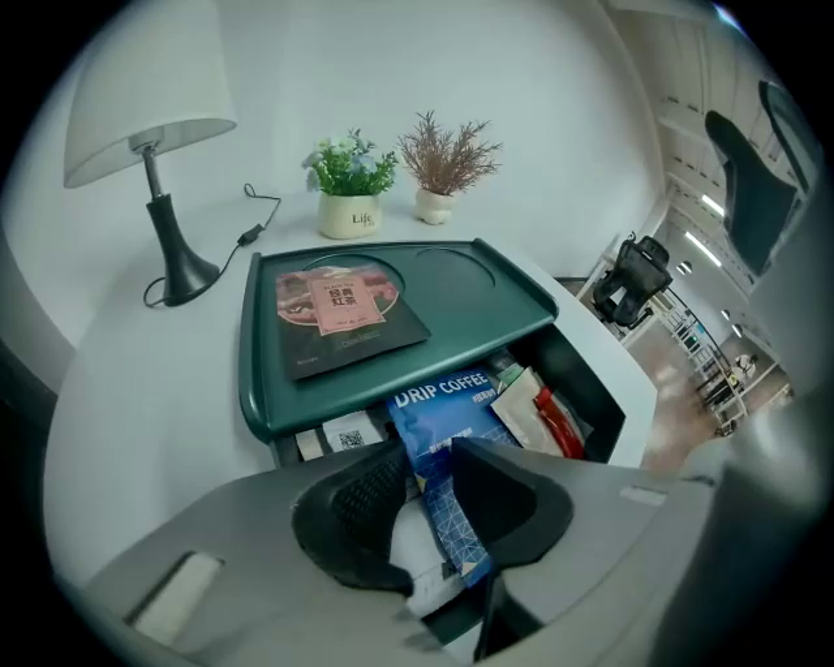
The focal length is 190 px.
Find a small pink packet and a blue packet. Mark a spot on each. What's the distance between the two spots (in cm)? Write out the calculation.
Small pink packet: at (343, 302), depth ≈ 11.6 cm
Blue packet: at (438, 411), depth ≈ 11.8 cm
Gap across the image ≈ 9.0 cm
Depth gap = 11.8 − 11.6 = 0.2 cm
Straight-line distance = √(gap across the image² + depth gap²) = √(9.0² + 0.2²) = 9.0 cm
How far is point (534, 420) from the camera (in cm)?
13.8
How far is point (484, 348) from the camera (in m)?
0.122
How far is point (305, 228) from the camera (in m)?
0.334
